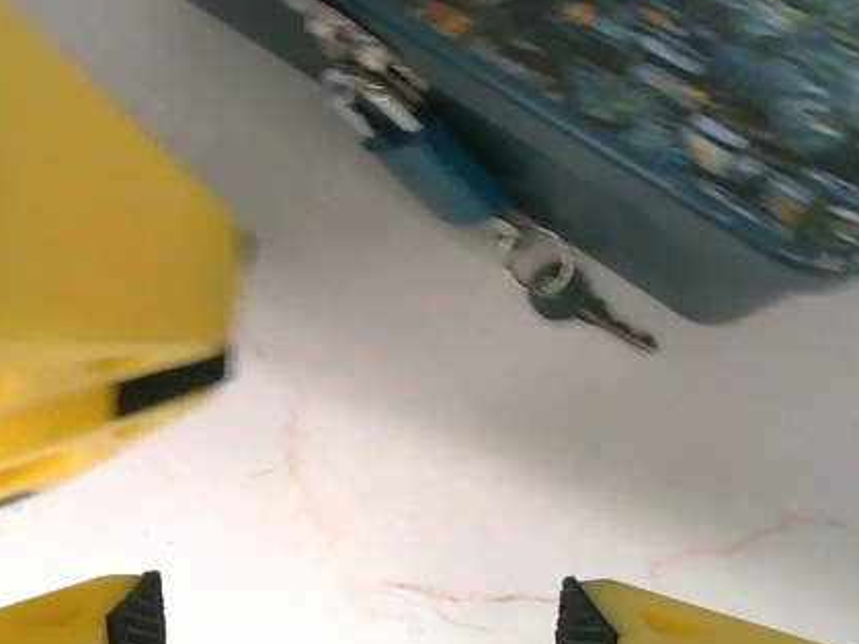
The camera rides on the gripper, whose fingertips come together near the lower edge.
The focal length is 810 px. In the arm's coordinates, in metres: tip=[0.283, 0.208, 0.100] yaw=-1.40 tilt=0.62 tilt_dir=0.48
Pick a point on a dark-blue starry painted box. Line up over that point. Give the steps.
Dark-blue starry painted box: at (712, 56)
Spot straight below the gripper: (444, 528)
Gap right in the picture ≈ 0.043 m
Gap up in the picture ≈ 0.066 m
Picture right, in the arm's axes = (cos(yaw), sin(yaw)) = (cos(-1.40), sin(-1.40)) = (0.170, -0.985)
Picture up, in the arm's axes = (-sin(yaw), cos(yaw)) = (0.985, 0.170)
Move = gap right * picture right + gap up * picture up = 0.043 * (0.170, -0.985) + 0.066 * (0.985, 0.170) = (0.072, -0.031) m
Target = tip + move = (0.283, 0.208) + (0.072, -0.031) = (0.355, 0.177) m
Distance to move = sqrt(0.072^2 + (-0.031)^2) = 0.078 m
Lined up before the move (within 0.02 m)? 0.078 >= 0.02, so no
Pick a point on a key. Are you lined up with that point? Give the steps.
Key: at (575, 302)
Spot straight below the gripper: (444, 528)
Gap right in the picture ≈ 0.030 m
Gap up in the picture ≈ 0.050 m
Picture right, in the arm's axes = (cos(yaw), sin(yaw)) = (cos(-1.40), sin(-1.40)) = (0.170, -0.985)
Picture up, in the arm's axes = (-sin(yaw), cos(yaw)) = (0.985, 0.170)
Move = gap right * picture right + gap up * picture up = 0.030 * (0.170, -0.985) + 0.050 * (0.985, 0.170) = (0.054, -0.021) m
Target = tip + move = (0.283, 0.208) + (0.054, -0.021) = (0.337, 0.187) m
Distance to move = sqrt(0.054^2 + (-0.021)^2) = 0.058 m
Lined up (within 0.02 m)? 0.058 >= 0.02, so no
